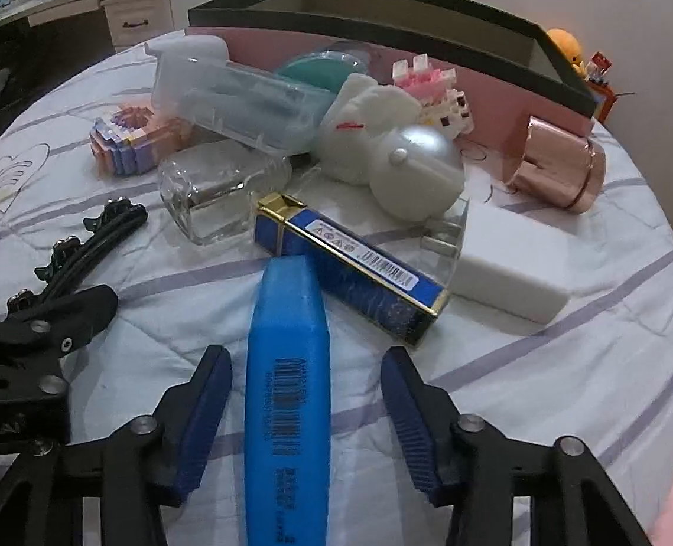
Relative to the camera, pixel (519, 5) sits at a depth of 90.4 cm.
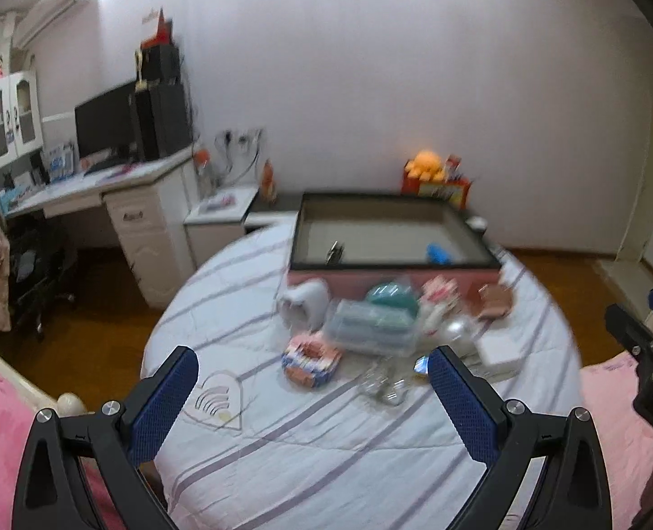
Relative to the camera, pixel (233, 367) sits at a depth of 25.3 cm.
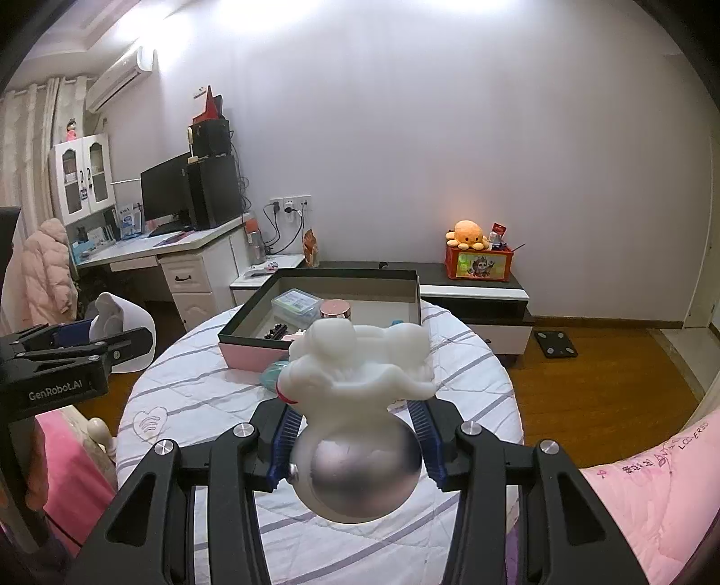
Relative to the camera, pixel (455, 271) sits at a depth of 127.4 cm.
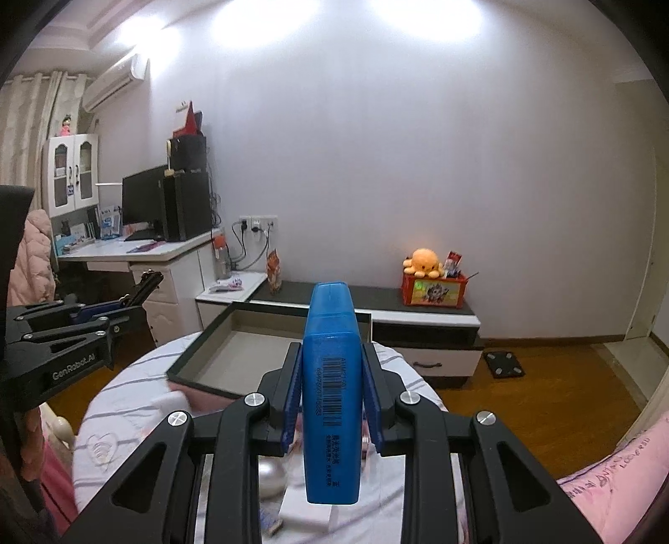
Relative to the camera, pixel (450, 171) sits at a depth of 118.0 cm.
